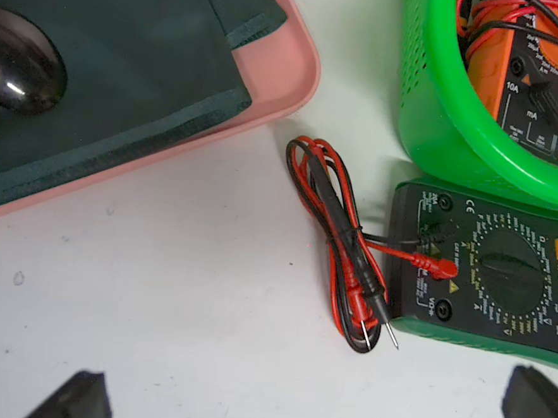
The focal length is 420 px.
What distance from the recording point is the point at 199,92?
0.226m

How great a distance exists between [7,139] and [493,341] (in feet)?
0.855

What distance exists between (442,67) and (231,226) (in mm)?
128

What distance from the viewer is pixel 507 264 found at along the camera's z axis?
23.5cm

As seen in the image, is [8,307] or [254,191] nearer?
[8,307]

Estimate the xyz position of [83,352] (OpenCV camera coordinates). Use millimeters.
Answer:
(-84, 57, 203)

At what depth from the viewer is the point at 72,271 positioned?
0.681 ft

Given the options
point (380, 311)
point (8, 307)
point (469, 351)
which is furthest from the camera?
point (469, 351)

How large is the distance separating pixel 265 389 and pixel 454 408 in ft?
0.348

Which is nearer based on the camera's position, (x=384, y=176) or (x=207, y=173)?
(x=207, y=173)

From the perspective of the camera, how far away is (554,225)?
256 millimetres

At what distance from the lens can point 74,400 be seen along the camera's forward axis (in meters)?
0.092

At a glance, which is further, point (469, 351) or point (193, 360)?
point (469, 351)

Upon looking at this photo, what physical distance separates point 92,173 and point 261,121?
8.9 cm

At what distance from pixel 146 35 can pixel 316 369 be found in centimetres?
18.8

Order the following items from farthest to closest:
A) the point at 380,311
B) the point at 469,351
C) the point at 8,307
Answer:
the point at 469,351, the point at 380,311, the point at 8,307

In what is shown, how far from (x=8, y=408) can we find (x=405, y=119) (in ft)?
0.761

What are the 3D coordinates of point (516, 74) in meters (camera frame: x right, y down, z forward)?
(0.125, -0.066, 0.209)

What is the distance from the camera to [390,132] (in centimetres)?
27.0

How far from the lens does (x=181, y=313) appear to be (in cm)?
21.6

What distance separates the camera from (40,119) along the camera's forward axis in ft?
0.696

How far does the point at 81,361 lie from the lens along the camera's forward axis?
20.2cm

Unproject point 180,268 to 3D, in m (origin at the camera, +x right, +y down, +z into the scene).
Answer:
(-0.048, 0.026, 0.220)
